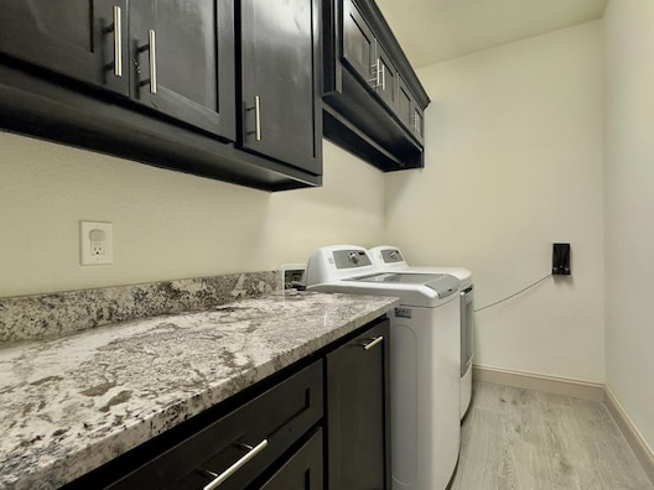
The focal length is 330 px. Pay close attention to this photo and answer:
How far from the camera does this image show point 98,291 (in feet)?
3.16

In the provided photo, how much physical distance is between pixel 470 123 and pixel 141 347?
2824mm

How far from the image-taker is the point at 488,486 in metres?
1.46

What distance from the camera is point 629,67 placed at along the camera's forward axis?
1.77 meters

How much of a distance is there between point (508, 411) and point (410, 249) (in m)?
1.43

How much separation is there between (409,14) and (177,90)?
207cm

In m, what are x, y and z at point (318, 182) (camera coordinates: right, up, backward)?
(-0.03, 0.27, -1.43)

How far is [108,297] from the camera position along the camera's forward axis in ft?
3.23

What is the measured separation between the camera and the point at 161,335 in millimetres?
826

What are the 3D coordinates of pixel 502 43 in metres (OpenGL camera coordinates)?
(1.38, 1.58, -2.57)

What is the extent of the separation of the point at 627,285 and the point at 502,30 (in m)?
1.94

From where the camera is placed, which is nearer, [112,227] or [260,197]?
[112,227]

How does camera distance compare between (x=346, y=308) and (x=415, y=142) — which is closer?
(x=346, y=308)

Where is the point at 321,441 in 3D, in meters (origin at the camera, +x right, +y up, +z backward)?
(-0.01, -0.48, -0.81)

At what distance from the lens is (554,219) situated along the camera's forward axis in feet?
7.84

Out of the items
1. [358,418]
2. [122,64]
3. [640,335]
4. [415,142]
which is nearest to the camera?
[122,64]

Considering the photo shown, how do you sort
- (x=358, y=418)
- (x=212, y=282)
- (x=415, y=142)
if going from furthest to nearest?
(x=415, y=142) → (x=212, y=282) → (x=358, y=418)

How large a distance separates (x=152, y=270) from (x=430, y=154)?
2453 mm

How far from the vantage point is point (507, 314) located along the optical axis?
8.35 ft

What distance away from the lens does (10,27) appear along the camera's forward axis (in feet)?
1.90

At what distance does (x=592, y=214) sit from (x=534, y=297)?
71 cm

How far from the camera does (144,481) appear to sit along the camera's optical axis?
0.43 m

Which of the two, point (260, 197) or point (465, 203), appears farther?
point (465, 203)
